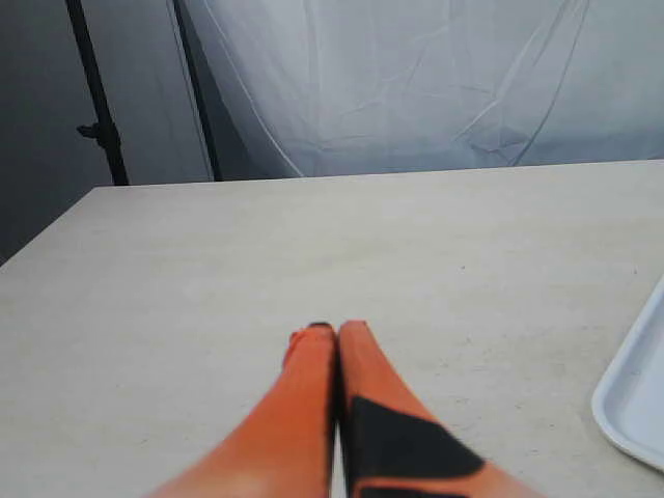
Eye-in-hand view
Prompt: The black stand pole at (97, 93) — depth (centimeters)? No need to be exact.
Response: 77 centimeters

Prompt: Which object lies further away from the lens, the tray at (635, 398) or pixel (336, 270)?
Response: pixel (336, 270)

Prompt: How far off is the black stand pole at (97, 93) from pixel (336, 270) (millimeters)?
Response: 499 millimeters

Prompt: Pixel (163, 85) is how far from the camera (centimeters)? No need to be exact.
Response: 92 centimeters

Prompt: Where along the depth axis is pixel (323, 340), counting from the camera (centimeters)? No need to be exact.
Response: 10 centimeters

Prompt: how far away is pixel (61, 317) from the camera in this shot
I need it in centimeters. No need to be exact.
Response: 48 centimeters

